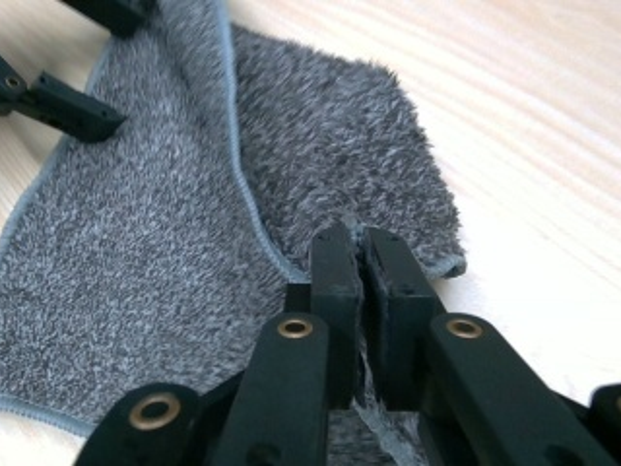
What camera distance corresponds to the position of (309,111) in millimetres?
193

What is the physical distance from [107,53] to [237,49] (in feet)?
0.270

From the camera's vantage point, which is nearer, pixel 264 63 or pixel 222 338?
pixel 222 338

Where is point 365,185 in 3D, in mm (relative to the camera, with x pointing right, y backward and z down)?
(23, -174, -20)

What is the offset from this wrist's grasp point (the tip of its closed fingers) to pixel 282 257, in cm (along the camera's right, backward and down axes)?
(-2.2, -5.8, 0.3)

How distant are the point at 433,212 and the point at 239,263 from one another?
8.0 cm

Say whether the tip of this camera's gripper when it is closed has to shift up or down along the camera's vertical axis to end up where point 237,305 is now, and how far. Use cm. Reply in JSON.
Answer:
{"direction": "down", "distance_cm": 2.2}

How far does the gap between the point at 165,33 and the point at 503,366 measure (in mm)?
239

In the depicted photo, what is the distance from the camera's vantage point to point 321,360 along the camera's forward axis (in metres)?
0.063

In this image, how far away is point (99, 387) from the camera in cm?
16.0

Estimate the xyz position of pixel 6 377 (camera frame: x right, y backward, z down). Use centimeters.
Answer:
(-11.5, -16.1, 5.5)

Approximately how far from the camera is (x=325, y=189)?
17.6cm

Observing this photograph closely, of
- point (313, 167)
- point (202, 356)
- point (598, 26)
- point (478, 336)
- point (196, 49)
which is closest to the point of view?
point (478, 336)

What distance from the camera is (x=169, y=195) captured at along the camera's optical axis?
0.634 feet

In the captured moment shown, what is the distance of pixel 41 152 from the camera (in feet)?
0.716

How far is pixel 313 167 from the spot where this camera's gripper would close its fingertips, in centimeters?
7.8

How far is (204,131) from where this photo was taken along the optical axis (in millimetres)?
201

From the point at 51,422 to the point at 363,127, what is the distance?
0.168 m

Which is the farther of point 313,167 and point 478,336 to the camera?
point 313,167

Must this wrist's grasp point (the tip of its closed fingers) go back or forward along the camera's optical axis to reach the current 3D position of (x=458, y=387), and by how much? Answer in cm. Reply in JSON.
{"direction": "back", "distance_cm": 5.3}

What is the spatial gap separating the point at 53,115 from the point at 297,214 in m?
0.123

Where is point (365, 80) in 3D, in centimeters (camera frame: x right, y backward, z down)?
(2.6, -20.0, -7.2)

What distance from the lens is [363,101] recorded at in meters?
0.192

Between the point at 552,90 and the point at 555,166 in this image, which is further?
the point at 552,90

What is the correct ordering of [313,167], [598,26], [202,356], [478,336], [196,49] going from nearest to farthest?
[478,336] → [202,356] → [313,167] → [196,49] → [598,26]

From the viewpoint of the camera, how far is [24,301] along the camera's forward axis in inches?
6.75

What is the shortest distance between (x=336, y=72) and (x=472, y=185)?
0.084 metres
